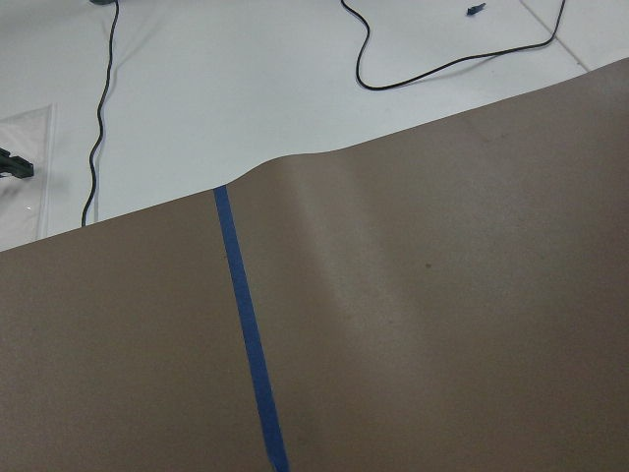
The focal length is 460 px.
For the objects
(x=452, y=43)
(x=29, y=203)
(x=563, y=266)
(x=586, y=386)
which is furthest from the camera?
(x=452, y=43)

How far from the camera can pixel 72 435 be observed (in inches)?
10.63

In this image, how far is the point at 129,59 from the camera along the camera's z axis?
0.629 metres

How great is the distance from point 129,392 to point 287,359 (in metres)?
0.099

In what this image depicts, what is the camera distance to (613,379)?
245mm

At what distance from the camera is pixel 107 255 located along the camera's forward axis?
33.3 centimetres

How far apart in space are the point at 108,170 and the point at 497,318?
446 mm

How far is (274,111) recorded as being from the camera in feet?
1.776

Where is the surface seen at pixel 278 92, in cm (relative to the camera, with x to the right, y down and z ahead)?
(-4.4, -17.8, 55.8)

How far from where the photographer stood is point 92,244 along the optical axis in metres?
0.340

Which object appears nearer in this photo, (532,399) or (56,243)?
(532,399)

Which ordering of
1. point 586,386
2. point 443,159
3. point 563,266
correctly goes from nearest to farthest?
point 586,386 → point 563,266 → point 443,159

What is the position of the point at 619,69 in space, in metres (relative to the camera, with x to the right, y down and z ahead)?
(0.240, -0.134, 0.358)

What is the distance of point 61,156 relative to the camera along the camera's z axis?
54.5cm

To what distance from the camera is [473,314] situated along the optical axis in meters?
0.275

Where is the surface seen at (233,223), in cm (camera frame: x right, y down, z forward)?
(-5.9, -1.1, 33.3)

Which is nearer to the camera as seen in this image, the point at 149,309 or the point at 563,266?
the point at 563,266

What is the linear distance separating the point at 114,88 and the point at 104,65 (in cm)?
5.7

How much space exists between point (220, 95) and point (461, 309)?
41.8 cm

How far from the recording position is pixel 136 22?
0.673 metres

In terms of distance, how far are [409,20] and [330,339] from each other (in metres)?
0.487

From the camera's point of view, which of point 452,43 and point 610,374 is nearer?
point 610,374

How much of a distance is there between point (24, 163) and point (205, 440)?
0.428 meters
